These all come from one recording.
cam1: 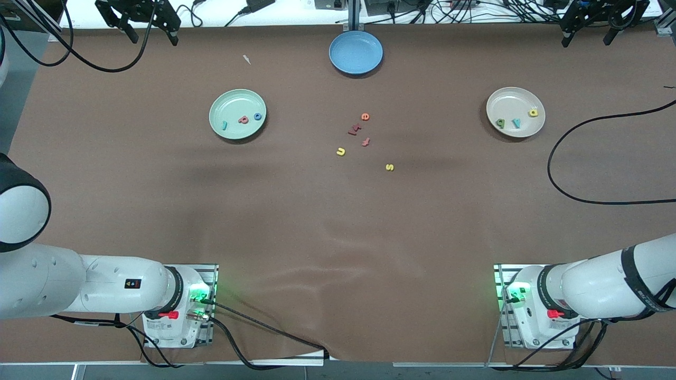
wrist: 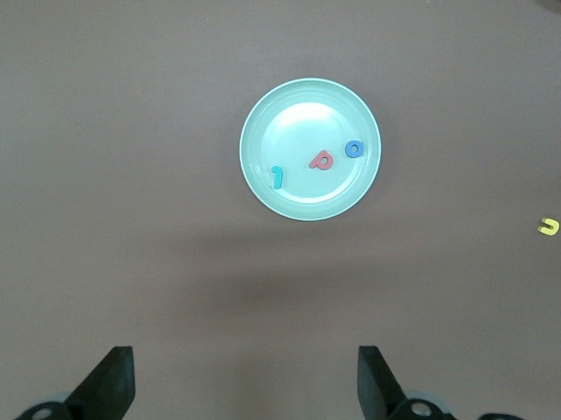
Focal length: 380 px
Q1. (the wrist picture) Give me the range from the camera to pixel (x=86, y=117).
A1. About 0.547 metres.

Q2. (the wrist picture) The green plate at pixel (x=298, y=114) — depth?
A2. About 0.541 metres.

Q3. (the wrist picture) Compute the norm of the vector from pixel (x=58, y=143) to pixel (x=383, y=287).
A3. About 0.538 metres.

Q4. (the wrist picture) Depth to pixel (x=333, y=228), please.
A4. About 0.579 metres.

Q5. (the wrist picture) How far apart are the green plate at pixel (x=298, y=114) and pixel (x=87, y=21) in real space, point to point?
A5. About 0.322 metres.

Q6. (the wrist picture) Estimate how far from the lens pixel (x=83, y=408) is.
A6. About 0.111 metres.

